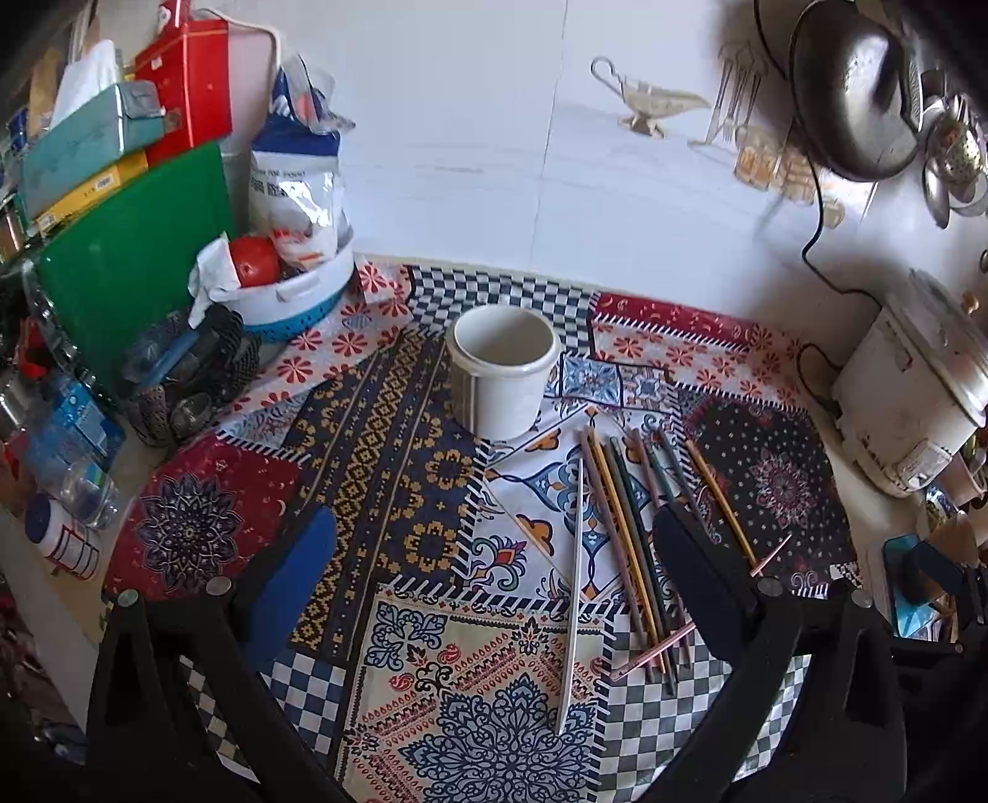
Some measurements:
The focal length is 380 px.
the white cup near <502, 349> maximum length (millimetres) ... 122
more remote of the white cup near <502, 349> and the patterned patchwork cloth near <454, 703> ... white cup
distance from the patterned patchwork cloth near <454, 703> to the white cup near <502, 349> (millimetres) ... 302
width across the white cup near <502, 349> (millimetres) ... 87
